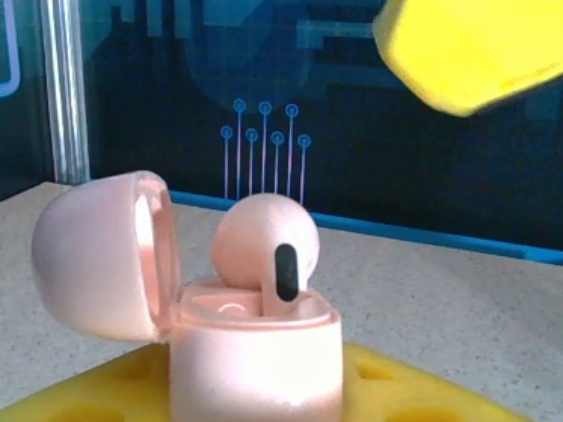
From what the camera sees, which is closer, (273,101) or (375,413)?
(375,413)

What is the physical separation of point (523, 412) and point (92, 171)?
683 mm

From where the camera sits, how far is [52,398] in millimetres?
77

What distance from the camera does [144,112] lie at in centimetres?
82.7

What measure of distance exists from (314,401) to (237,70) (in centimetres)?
72.1

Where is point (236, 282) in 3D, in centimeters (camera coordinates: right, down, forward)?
(-0.6, 1.0, 8.3)

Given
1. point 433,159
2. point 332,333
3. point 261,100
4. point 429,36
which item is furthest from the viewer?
point 261,100

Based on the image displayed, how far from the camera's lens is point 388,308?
55.6cm

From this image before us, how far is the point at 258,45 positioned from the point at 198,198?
9.15 inches

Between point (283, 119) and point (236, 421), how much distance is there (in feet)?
2.322

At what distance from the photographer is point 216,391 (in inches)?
2.73

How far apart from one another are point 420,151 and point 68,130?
1.650ft

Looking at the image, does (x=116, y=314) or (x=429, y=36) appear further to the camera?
(x=429, y=36)

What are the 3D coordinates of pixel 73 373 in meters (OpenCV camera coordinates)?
(-0.160, 0.124, 0.453)

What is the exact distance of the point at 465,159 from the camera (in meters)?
0.702

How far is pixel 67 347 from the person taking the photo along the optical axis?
18.87 inches

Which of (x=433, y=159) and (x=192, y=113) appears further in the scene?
(x=192, y=113)

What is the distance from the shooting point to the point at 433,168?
718 mm

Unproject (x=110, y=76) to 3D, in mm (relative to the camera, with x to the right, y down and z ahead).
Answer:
(-247, -195, 824)

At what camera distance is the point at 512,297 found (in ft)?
1.908

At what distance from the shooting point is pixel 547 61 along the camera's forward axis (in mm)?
128

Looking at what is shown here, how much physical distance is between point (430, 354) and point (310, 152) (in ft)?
1.130

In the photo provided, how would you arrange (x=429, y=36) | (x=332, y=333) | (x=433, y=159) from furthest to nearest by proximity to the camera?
(x=433, y=159)
(x=429, y=36)
(x=332, y=333)
